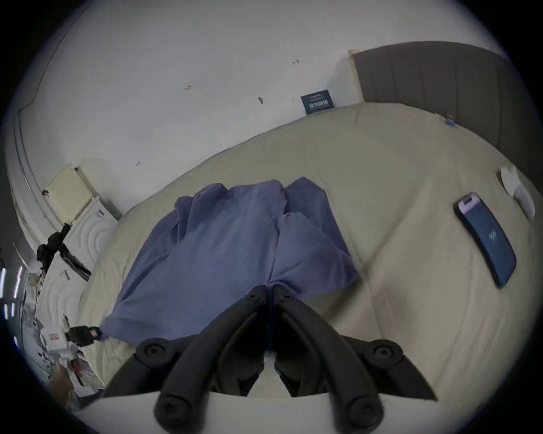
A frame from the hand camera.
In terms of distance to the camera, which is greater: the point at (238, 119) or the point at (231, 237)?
point at (238, 119)
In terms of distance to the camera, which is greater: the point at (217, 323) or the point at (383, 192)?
point at (383, 192)
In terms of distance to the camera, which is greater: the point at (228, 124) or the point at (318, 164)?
point at (228, 124)
